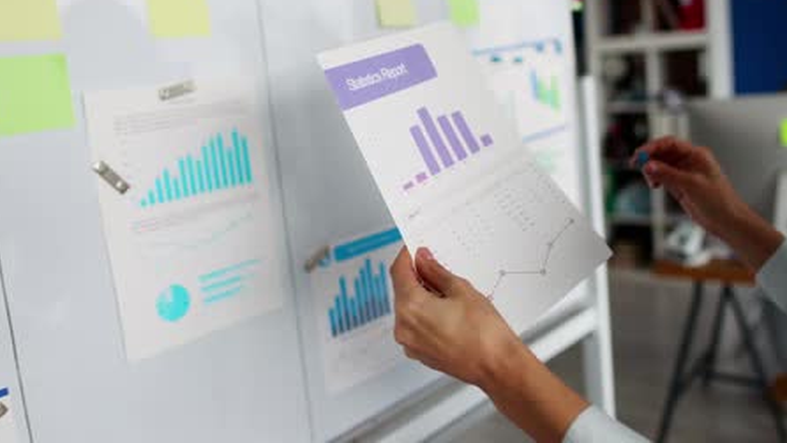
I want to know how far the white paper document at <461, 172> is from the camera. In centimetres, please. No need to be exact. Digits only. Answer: 96
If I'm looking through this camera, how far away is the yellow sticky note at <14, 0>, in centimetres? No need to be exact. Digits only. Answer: 82
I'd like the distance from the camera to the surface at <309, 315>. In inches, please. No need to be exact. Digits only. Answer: 41
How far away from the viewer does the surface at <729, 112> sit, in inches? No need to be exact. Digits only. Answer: 74
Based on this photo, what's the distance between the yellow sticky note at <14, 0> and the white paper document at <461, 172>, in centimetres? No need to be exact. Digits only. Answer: 43
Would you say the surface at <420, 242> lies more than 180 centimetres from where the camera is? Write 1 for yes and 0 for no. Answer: 0
